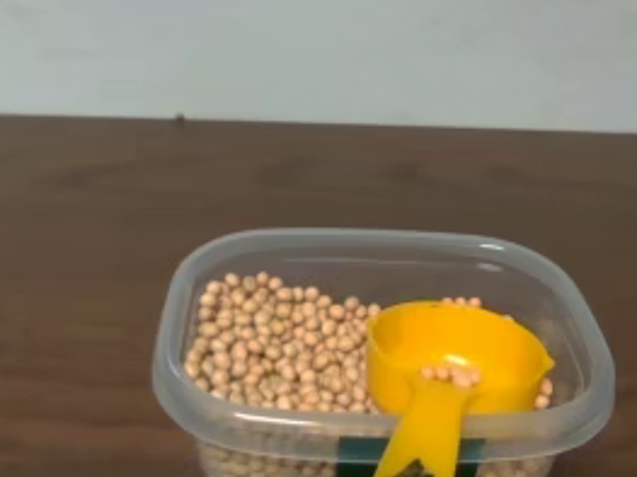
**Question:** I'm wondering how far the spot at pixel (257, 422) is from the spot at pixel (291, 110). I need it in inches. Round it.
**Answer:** I'd say 16 in.

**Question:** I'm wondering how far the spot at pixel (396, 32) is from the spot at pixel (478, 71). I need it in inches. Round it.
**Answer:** I'd say 3 in.

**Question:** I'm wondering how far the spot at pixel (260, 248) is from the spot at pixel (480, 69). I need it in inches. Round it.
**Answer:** I'd say 14 in.

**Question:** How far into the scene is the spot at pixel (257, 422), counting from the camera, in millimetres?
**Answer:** 240 mm.

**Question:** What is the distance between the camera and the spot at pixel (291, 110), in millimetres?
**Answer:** It's about 614 mm away.

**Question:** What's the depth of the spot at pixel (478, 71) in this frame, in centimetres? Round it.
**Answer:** I'd say 61 cm.

